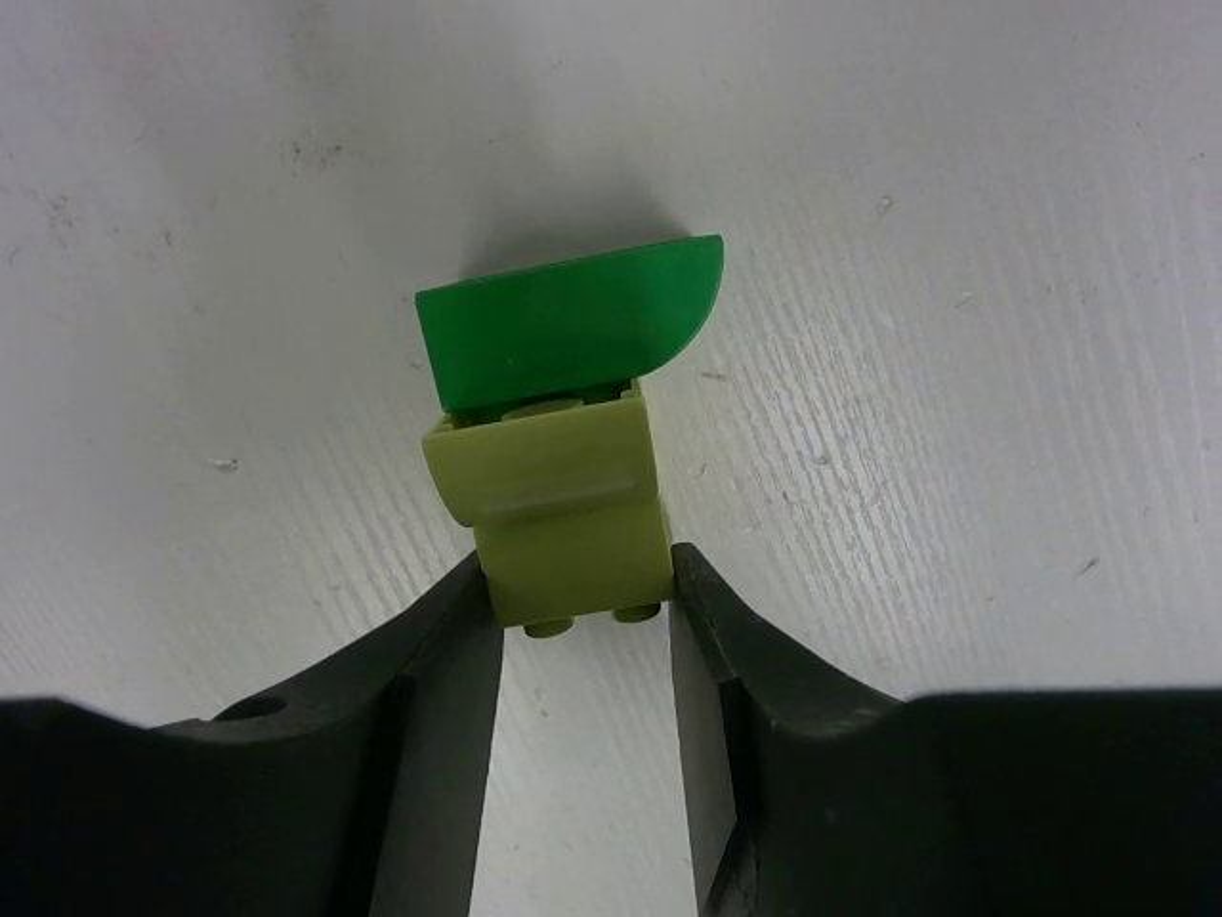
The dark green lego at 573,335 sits 11.9 centimetres from the camera.
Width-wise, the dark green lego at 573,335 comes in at 2.1 centimetres.
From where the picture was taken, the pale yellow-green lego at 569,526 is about 12.5 centimetres away.
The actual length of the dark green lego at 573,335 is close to 4.6 centimetres.
